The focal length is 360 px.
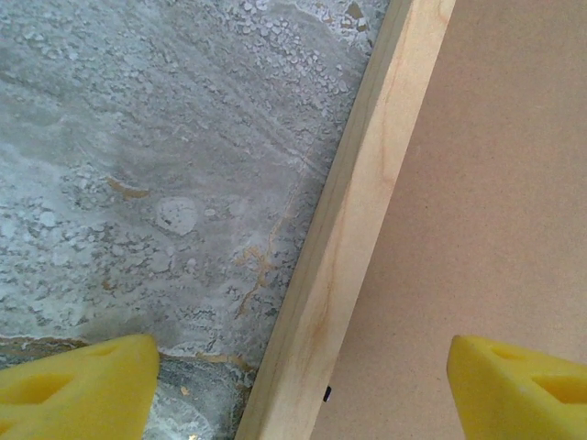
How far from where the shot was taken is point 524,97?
16.4 centimetres

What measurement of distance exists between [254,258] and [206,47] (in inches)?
2.35

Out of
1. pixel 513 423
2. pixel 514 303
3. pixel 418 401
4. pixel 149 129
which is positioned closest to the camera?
pixel 513 423

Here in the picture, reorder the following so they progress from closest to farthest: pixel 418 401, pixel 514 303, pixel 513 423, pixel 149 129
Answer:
pixel 513 423
pixel 149 129
pixel 418 401
pixel 514 303

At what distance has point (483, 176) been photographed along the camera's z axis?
0.15 m

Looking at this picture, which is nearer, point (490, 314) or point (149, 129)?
point (149, 129)

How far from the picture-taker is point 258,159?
0.342 feet

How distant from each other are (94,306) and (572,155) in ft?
0.70

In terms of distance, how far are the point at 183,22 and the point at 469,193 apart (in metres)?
0.12

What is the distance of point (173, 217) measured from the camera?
3.75 inches

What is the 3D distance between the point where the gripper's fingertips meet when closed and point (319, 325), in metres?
0.02

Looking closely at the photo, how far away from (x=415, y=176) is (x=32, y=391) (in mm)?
127

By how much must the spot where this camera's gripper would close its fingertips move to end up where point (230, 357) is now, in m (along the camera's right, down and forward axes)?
(-0.021, 0.005, 0.011)

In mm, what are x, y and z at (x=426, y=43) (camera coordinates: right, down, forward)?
(44, -60, 121)

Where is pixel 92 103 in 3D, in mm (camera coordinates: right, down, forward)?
(-50, -28, 86)

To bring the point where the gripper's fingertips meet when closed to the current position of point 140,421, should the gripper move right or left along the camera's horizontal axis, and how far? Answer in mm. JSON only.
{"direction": "left", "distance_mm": 39}

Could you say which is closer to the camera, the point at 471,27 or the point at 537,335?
the point at 471,27

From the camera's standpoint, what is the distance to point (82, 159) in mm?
86

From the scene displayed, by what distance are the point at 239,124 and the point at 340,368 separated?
0.09 meters

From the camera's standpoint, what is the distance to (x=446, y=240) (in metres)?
0.14

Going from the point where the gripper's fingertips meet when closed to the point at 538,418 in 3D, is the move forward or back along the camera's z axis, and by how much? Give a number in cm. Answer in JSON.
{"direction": "back", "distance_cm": 3.4}

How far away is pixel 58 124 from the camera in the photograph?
0.275ft

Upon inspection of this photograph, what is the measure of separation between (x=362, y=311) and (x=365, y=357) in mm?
16

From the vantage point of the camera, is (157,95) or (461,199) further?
(461,199)

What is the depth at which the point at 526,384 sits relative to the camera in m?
0.06

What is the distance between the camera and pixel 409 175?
0.444 ft

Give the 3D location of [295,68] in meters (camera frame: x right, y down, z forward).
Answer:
(-0.001, -0.046, 0.108)
